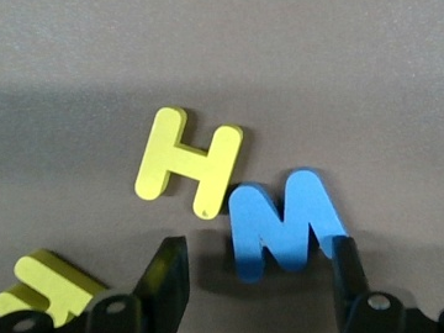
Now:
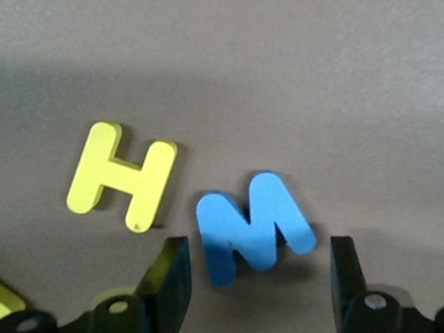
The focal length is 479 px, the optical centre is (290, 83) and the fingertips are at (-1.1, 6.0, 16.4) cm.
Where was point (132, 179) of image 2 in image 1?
[198, 165]
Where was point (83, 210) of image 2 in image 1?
[151, 196]
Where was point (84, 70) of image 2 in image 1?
[138, 57]
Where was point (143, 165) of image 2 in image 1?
[209, 151]
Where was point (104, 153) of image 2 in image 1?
[169, 139]
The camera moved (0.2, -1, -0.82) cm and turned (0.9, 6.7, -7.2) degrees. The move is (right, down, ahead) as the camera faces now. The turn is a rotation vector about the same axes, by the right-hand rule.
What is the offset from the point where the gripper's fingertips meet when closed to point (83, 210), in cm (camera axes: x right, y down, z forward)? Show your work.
In image 1: (151, 196)
Lens distortion: small
Corrected for the turn = (151, 196) rotated by (-0.9, -6.7, 7.2) degrees = (73, 186)
Shift in y = 186 - 210 = -24 px
Pixels from centre = 186 - 83 = 103 px
Depth = (focal length * move down - pixels from centre * move ahead) / shift = (479 * (-1) - 103 * (-0.82)) / (-24) = (-479 - (-84.46)) / (-24) = -394.54 / (-24) = 16.4 cm
Right of the camera = (x - centre x) * depth / focal length = (83 - 290) * 16.4 / 479 = -7.1 cm
Down from the camera = (y - centre y) * depth / focal length = (210 - 83) * 16.4 / 479 = 4.3 cm
Offset = (right, down, depth) - fingertips = (-7.1, 4.3, 16.4) - (-1.1, 6.0, 16.4) = (-6.0, -1.7, 0.0) cm
Between the fingers? no
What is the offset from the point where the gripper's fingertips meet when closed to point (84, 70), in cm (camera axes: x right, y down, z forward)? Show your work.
In image 1: (138, 57)
Lens distortion: small
Corrected for the turn = (138, 57) rotated by (-0.9, -6.7, 7.2) degrees = (78, 40)
Shift in y = 40 - 70 = -30 px
Pixels from centre = 40 - 83 = -43 px
Depth = (focal length * move down - pixels from centre * move ahead) / shift = (479 * (-1) - (-43) * (-0.82)) / (-30) = (-479 - 35.26) / (-30) = -514.26 / (-30) = 17.1 cm
Right of the camera = (x - centre x) * depth / focal length = (84 - 290) * 17.1 / 479 = -7.4 cm
Down from the camera = (y - centre y) * depth / focal length = (70 - 83) * 17.1 / 479 = -0.5 cm
Offset = (right, down, depth) - fingertips = (-7.4, -0.5, 17.1) - (-1.1, 6.0, 16.4) = (-6.3, -6.5, 0.7) cm
Between the fingers? no
